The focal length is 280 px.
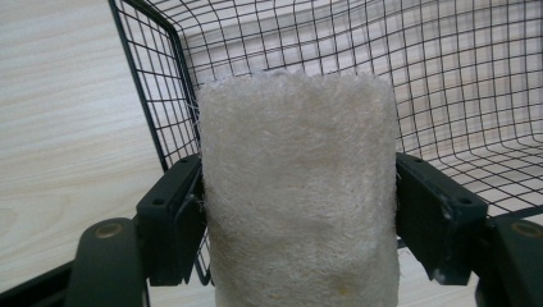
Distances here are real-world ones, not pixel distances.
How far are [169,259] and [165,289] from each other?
19.1 centimetres

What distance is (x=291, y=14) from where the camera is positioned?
0.194 meters

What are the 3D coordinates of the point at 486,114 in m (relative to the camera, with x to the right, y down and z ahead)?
(0.170, -0.030, 0.217)

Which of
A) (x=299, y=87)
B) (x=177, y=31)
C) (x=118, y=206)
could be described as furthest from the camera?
(x=118, y=206)

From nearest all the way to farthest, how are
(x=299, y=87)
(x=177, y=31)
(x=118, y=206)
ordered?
(x=299, y=87) < (x=177, y=31) < (x=118, y=206)

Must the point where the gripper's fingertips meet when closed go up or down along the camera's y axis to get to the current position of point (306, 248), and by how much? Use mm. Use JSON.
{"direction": "down", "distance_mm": 18}

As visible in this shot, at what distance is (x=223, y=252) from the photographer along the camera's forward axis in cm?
8.0

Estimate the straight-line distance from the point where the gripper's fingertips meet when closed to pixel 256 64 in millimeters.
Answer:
114

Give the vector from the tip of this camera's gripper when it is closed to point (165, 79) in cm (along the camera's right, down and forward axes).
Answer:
(-8.2, -5.6, 7.5)

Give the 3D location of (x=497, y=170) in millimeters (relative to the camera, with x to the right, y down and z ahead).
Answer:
(187, 15, 226)

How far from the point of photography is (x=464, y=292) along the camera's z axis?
0.246 meters

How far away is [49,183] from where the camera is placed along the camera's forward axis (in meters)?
0.207

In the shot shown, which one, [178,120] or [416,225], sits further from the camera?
[178,120]

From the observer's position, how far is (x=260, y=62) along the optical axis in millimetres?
199

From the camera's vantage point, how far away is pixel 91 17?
7.38 inches

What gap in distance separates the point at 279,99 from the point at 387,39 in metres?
0.172

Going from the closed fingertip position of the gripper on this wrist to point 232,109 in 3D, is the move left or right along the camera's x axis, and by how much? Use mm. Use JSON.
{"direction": "left", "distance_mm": 20}

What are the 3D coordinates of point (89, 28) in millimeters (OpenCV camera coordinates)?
(-125, -86, 189)

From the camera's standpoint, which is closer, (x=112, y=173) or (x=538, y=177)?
(x=112, y=173)

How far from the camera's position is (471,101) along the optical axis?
214 mm

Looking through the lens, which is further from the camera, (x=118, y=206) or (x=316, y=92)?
(x=118, y=206)

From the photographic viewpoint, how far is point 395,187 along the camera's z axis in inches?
3.38

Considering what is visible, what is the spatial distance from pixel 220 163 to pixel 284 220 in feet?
0.075

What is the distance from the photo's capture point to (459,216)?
0.064 m

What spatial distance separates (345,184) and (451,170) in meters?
0.199

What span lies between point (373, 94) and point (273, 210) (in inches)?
1.56

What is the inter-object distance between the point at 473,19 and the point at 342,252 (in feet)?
0.728
